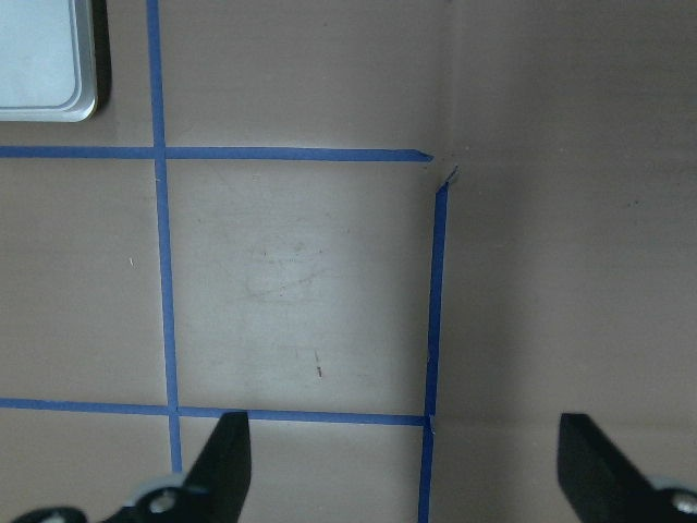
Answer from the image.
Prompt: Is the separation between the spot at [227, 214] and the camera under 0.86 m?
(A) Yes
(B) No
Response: A

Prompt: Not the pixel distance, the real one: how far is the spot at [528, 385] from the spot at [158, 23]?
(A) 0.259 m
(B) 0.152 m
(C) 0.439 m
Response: C

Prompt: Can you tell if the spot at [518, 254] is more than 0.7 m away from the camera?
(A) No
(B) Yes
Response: A

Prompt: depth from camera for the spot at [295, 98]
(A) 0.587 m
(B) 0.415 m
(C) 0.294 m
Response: B

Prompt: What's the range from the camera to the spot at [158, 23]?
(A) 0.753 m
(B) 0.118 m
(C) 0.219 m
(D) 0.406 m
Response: D

